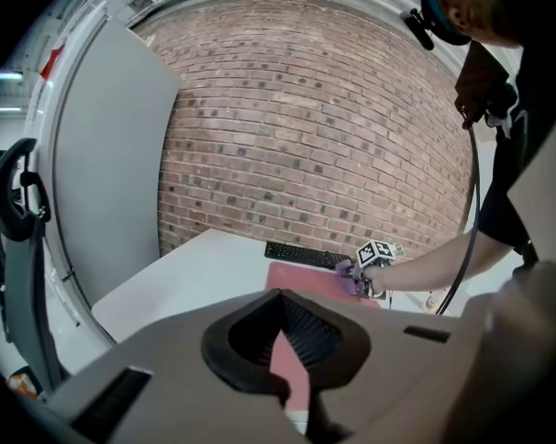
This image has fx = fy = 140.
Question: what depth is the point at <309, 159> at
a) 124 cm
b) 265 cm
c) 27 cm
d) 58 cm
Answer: d

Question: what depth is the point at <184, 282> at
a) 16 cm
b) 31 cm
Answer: b

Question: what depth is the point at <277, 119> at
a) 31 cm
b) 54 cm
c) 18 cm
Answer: b

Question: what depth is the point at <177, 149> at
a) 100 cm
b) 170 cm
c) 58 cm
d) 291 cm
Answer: c

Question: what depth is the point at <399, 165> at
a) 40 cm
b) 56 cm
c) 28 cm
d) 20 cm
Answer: b

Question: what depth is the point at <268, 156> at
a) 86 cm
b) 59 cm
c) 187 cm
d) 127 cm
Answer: b

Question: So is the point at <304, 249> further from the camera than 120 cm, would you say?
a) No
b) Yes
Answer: a

